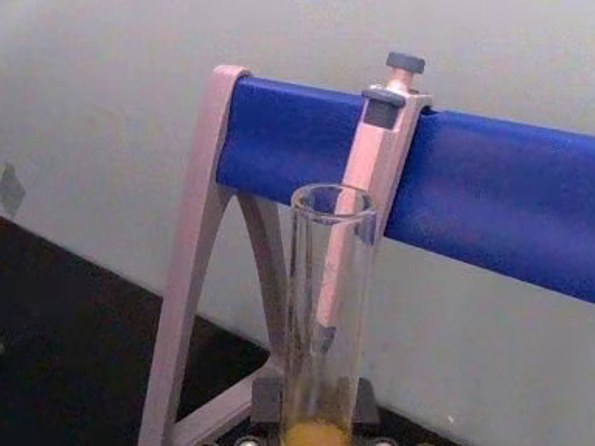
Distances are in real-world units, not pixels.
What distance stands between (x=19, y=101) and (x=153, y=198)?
24.9cm

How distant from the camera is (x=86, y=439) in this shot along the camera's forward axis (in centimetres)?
44.7

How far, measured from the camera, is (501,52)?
1.237ft

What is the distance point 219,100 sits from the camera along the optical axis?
37.0cm

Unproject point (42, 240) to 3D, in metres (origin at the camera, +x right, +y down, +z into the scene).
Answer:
(-0.325, 0.021, 0.771)

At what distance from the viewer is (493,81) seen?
1.264 feet

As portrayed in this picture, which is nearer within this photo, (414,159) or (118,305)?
(414,159)

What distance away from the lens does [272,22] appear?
47.7cm

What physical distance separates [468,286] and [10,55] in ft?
1.953

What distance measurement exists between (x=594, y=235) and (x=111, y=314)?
48.0 centimetres

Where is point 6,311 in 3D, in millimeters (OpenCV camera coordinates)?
(-291, 88, 606)

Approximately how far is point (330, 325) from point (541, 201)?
0.178m

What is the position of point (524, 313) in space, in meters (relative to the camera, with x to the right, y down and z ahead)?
(0.152, 0.060, 0.416)

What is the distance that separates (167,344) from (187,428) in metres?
0.087

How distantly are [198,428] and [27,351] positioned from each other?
0.196m

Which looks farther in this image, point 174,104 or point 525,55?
point 174,104

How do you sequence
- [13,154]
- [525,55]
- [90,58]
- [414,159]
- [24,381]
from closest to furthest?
[414,159] → [525,55] → [24,381] → [90,58] → [13,154]

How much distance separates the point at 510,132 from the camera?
276mm

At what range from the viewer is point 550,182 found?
0.265 metres

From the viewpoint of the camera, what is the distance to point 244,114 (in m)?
0.367

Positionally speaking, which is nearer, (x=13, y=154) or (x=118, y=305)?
(x=118, y=305)

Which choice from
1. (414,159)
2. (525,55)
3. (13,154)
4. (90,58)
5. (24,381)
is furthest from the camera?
(13,154)

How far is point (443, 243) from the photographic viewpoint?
29.4cm
